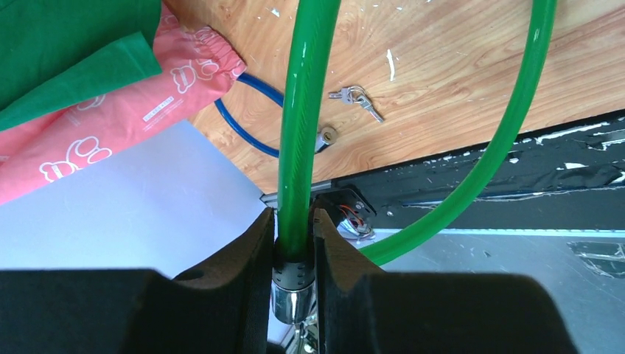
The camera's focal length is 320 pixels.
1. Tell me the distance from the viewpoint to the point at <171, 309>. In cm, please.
3.7 cm from the camera.
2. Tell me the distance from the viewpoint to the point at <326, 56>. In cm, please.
9.9 cm from the camera.
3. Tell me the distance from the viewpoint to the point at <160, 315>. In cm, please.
3.4 cm from the camera.
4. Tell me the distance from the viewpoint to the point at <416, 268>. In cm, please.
58.2 cm from the camera.
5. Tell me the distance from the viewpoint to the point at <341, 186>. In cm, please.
52.7 cm from the camera.
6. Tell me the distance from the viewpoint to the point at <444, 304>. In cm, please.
3.1 cm from the camera.
